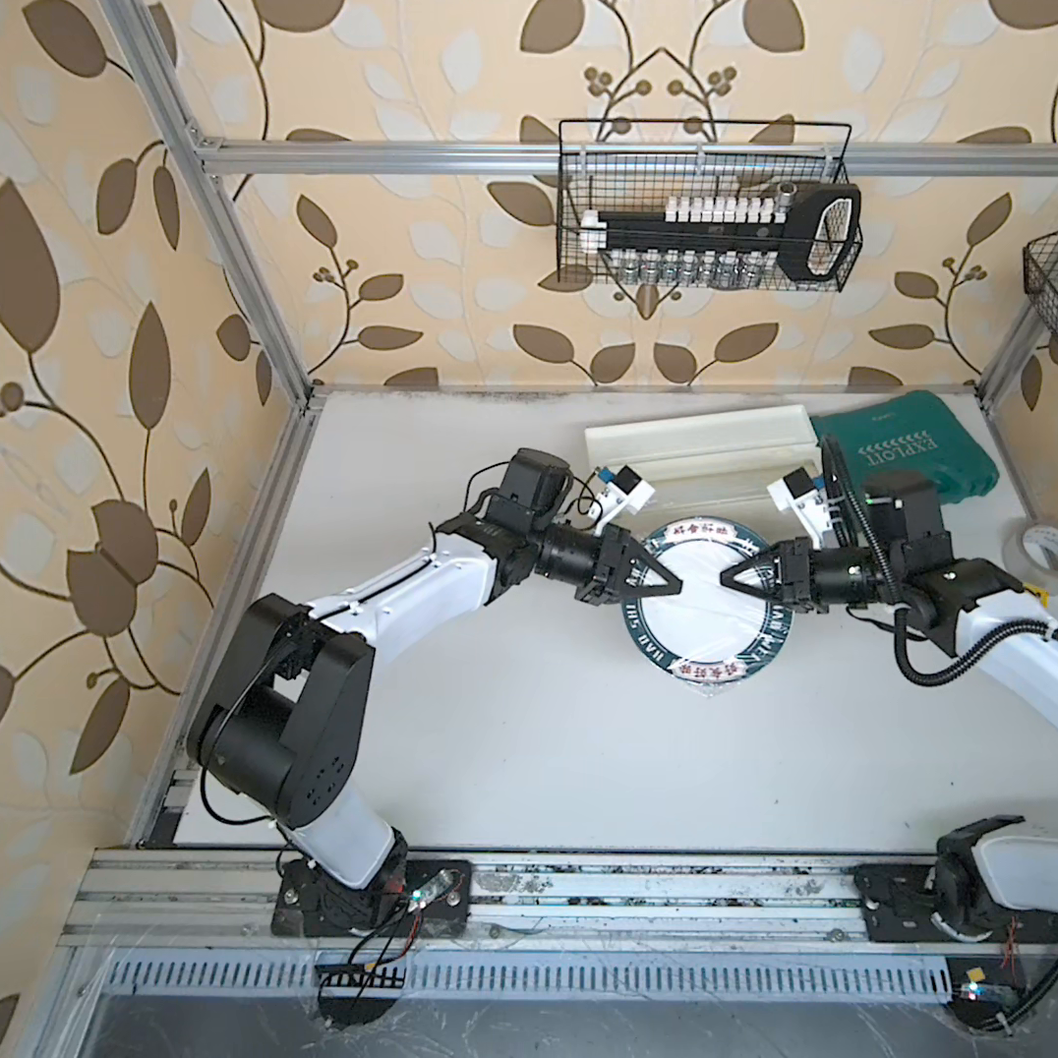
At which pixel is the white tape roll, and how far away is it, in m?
(1040, 552), 1.024 m
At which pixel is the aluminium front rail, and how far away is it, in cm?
(112, 903), 76.7 cm
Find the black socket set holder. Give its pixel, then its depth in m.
(811, 232), 0.856 m
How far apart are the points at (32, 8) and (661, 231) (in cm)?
65.3
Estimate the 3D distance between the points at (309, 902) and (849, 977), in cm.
55.0
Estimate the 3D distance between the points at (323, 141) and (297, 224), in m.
0.141
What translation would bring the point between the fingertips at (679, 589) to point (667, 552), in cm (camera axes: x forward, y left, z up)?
1.1, 1.3, 3.9
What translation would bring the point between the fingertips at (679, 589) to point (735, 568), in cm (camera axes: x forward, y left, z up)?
-1.2, -5.8, 2.4
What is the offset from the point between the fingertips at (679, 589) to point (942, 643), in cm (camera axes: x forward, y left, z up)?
-16.8, -20.2, -1.6
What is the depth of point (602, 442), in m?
1.051
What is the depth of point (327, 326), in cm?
117.2
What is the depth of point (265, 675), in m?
0.511
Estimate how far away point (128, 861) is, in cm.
79.5
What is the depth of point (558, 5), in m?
0.812
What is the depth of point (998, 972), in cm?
72.1
